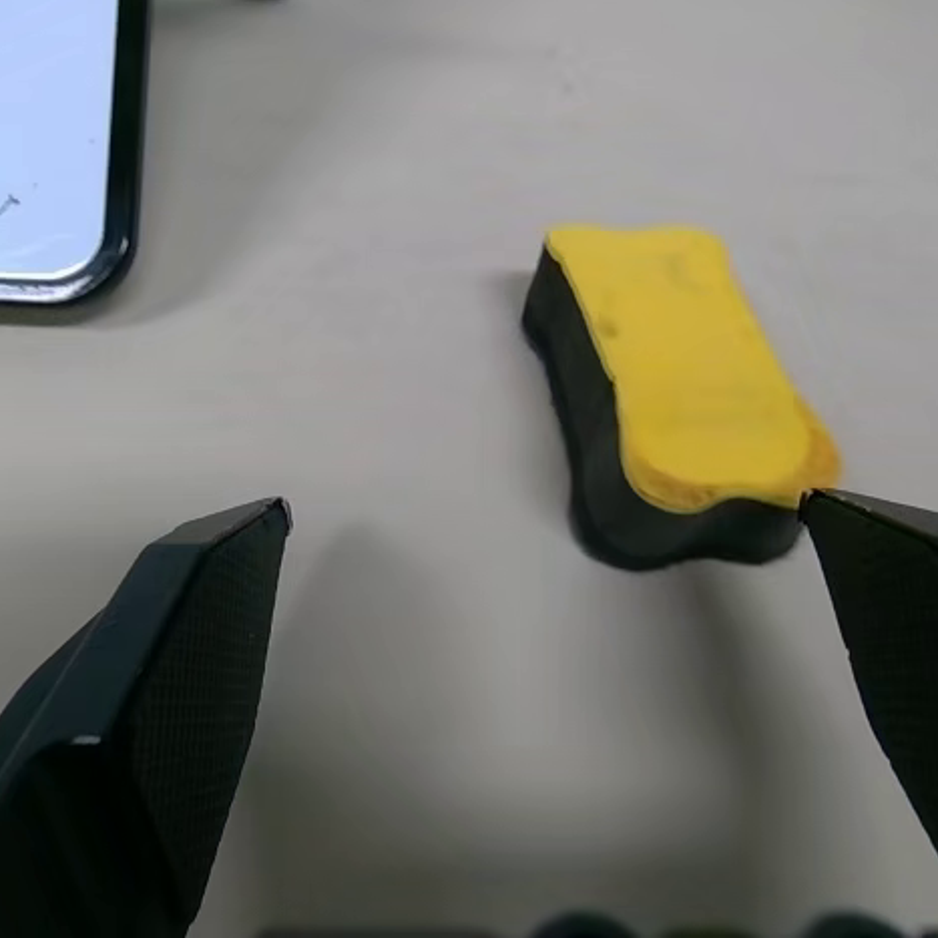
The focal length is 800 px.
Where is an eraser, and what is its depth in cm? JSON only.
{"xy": [697, 446], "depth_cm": 10.8}
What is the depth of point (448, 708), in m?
0.104
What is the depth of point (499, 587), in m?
0.117
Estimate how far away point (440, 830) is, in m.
0.095
